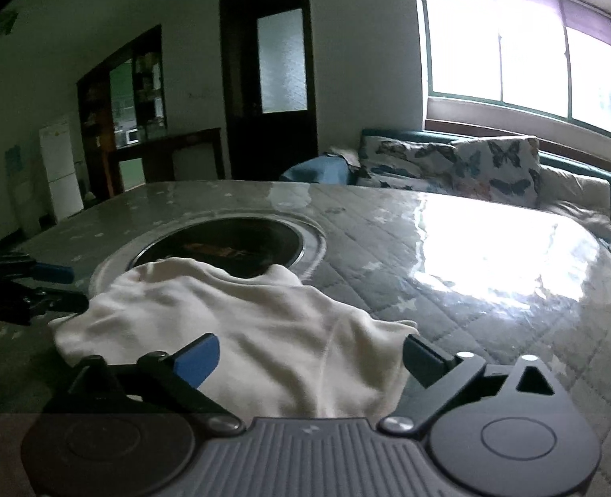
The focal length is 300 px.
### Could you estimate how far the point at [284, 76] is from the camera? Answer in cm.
240.6 centimeters

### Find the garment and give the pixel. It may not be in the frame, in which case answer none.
[239, 320]

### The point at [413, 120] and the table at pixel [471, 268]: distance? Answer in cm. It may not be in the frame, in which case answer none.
186.5 centimeters

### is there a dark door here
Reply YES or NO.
YES

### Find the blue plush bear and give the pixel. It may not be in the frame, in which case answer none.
none

